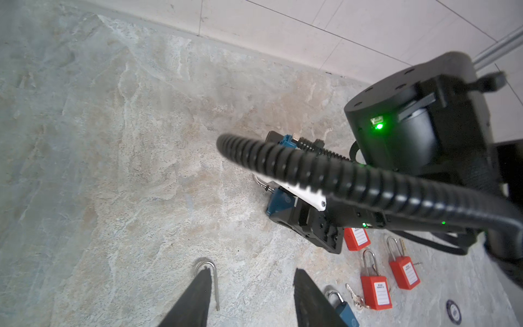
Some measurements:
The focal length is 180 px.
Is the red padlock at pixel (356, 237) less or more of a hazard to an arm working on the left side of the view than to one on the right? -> less
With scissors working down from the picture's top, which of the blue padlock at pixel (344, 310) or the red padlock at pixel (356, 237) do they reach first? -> the red padlock
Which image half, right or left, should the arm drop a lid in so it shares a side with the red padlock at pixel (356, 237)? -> right
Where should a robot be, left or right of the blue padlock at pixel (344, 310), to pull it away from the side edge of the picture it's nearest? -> left
